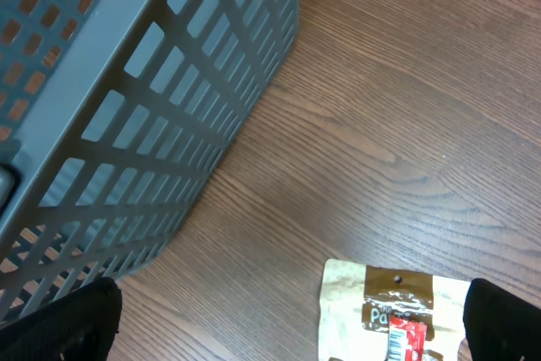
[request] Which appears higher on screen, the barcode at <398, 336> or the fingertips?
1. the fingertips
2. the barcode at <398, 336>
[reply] 1
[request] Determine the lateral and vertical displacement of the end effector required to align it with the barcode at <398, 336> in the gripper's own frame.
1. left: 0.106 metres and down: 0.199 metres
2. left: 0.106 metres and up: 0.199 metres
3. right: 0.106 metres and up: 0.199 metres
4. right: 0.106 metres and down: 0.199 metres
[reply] 4
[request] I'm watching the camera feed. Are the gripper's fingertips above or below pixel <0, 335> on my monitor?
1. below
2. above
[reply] 2
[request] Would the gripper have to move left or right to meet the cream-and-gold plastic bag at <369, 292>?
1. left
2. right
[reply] 2
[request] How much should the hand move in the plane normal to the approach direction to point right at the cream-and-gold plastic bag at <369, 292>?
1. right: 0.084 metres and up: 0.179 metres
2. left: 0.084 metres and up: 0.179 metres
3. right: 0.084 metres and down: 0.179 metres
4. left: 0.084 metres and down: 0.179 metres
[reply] 3
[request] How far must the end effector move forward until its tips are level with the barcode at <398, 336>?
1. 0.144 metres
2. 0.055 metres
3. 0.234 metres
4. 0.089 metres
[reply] 1
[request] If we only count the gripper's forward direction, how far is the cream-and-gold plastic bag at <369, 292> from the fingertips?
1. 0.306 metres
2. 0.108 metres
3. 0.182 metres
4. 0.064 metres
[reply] 3
